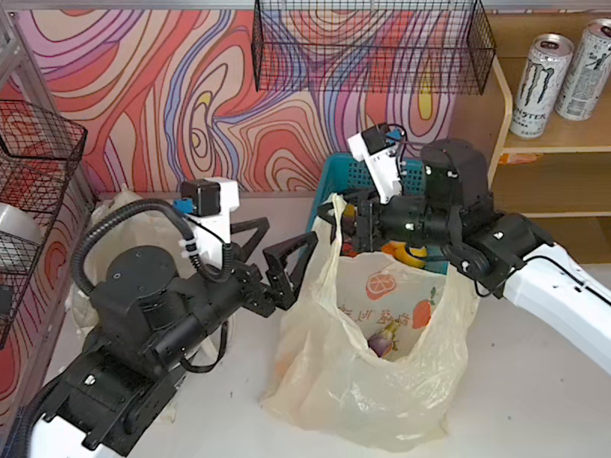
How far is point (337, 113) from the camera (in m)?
1.135
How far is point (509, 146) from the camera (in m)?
0.859
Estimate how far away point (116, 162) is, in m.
1.203
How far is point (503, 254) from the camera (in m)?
0.560
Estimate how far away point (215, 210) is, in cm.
52.8
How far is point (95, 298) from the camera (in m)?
0.443
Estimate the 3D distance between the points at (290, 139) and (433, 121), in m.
0.304
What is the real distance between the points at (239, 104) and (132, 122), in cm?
22.7
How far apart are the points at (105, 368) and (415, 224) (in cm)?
36.5
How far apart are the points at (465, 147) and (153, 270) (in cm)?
34.9
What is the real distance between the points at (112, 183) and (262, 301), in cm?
84.7
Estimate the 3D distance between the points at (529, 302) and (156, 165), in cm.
90.7
